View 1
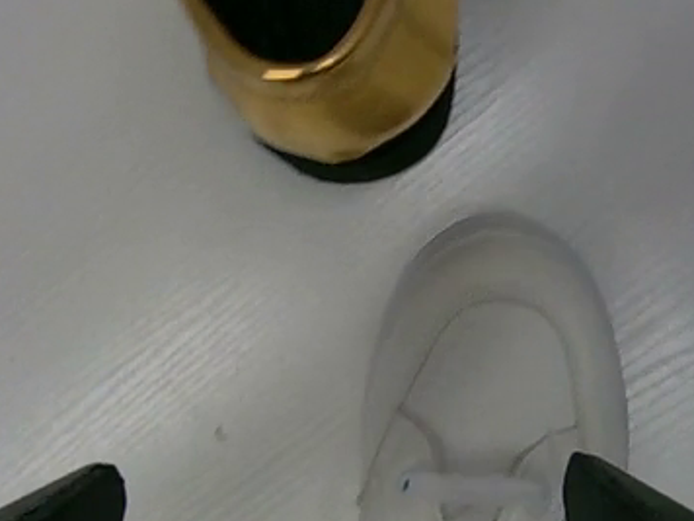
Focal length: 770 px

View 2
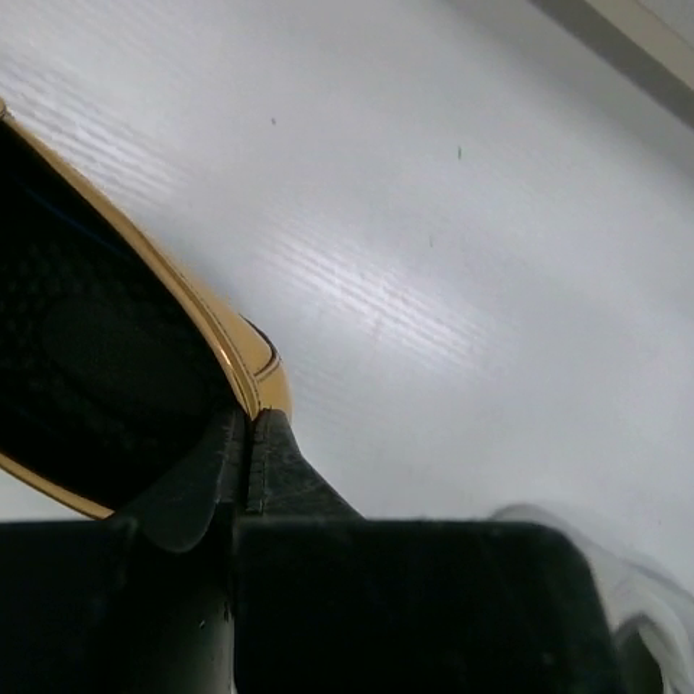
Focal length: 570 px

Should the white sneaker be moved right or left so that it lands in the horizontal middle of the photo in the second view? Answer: left
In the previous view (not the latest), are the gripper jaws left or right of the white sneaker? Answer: left
